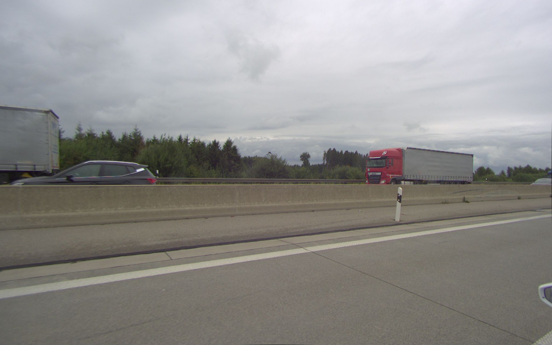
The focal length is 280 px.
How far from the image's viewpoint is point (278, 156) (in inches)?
2114

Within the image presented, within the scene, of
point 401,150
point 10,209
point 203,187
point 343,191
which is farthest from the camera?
point 401,150

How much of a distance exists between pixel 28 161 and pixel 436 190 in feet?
58.8

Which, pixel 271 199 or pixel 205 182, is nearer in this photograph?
pixel 205 182

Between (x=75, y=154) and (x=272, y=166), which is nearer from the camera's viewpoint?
(x=75, y=154)

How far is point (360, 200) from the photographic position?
11.3 metres

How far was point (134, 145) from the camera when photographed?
164 ft

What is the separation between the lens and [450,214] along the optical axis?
11.0 m

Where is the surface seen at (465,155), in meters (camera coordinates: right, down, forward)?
(22.92, -2.19, 34.71)

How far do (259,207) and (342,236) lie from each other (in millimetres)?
3127

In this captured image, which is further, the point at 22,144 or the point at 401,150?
the point at 401,150

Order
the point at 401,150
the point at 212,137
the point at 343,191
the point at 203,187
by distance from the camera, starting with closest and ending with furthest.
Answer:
the point at 203,187, the point at 343,191, the point at 401,150, the point at 212,137

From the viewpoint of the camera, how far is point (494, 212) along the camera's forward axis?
12264 mm

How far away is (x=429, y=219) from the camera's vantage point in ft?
32.8

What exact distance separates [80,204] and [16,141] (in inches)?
400

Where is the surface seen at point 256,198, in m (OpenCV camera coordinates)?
(-0.70, 0.73, 8.98)

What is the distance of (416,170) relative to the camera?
29.5 meters

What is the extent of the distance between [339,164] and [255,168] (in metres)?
29.9

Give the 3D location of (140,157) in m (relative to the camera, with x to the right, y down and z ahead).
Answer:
(-20.07, -2.40, 41.26)

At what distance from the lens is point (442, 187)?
47.8ft

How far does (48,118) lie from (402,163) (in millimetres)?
27928

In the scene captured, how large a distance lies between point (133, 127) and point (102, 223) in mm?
50070

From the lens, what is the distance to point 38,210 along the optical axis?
6293 millimetres
